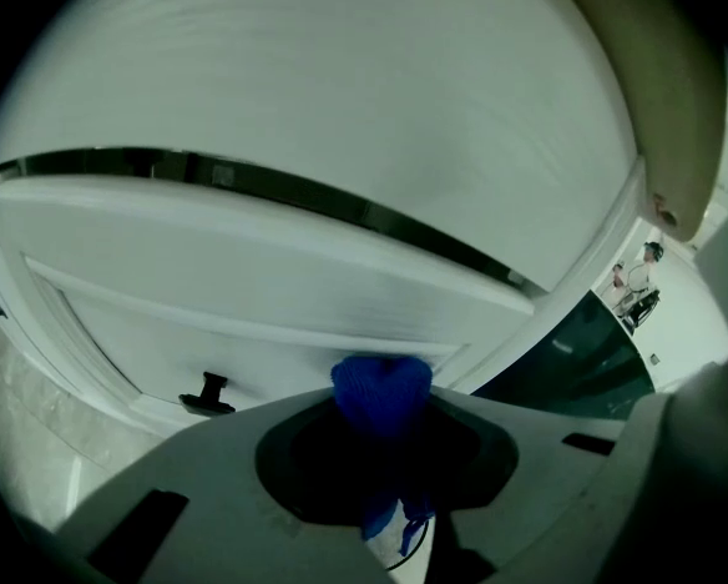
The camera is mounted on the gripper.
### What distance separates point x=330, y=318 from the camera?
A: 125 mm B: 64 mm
B

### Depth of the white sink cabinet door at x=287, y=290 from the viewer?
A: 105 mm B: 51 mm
B

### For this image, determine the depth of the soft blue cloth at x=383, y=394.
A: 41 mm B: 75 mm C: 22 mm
B

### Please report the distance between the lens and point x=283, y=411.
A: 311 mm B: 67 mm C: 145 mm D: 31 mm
B

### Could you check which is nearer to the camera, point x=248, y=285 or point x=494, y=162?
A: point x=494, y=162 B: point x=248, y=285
A

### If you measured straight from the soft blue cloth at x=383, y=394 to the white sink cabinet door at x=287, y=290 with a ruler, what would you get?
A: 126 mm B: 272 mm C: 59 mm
C

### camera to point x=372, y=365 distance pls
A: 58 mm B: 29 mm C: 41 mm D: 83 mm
D

